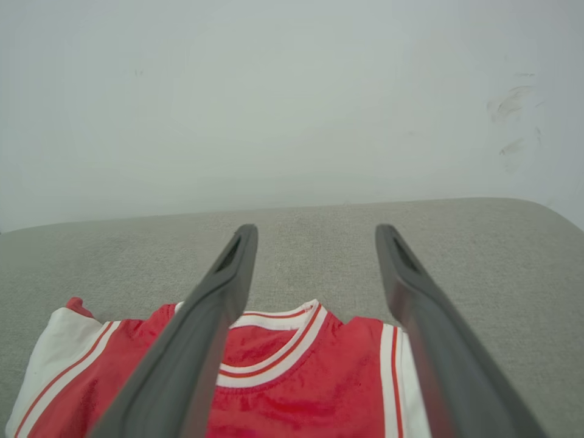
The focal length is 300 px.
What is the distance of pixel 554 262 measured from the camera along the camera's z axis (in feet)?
1.058

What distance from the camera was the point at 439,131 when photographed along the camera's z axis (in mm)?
590

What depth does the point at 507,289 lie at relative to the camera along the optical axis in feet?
0.976

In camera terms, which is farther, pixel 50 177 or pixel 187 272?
pixel 50 177

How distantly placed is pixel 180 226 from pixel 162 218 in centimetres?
6.9

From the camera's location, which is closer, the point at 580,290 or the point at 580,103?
the point at 580,290

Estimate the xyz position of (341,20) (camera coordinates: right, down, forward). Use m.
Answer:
(0.089, -0.359, 0.522)

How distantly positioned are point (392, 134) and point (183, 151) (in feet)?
1.529

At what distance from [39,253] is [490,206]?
0.744m

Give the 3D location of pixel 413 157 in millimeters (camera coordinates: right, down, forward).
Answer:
(263, -134, 624)

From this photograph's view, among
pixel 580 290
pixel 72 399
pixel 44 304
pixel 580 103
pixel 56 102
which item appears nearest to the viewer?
pixel 72 399

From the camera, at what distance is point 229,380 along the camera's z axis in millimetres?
250

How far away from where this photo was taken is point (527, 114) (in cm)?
54.6

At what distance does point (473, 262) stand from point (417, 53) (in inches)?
16.03

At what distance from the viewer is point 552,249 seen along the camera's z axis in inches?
13.51

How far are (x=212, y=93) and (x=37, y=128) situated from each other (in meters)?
0.449

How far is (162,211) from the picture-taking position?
30.84 inches

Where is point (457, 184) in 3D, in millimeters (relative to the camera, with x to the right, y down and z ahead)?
(372, -78, 641)

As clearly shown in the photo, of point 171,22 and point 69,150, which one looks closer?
point 171,22

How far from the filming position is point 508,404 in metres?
0.052

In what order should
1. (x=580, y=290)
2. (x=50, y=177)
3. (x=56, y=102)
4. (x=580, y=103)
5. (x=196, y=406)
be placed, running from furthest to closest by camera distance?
(x=50, y=177), (x=56, y=102), (x=580, y=103), (x=580, y=290), (x=196, y=406)

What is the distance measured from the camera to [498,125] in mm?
566

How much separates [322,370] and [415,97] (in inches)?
21.01
